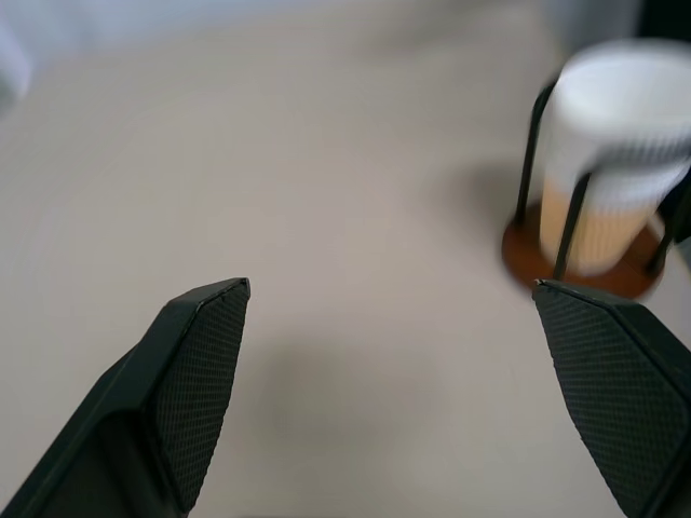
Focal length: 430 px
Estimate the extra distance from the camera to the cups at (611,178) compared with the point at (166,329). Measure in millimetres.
Approx. 135mm
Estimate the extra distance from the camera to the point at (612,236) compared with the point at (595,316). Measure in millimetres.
Approx. 161mm
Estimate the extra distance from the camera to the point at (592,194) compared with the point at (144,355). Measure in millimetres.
Approx. 154mm
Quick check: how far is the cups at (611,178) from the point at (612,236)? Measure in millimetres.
Approx. 49mm
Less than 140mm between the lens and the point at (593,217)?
No
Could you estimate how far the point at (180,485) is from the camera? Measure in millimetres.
Approx. 66mm
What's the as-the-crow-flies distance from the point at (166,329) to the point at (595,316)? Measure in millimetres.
Approx. 76mm
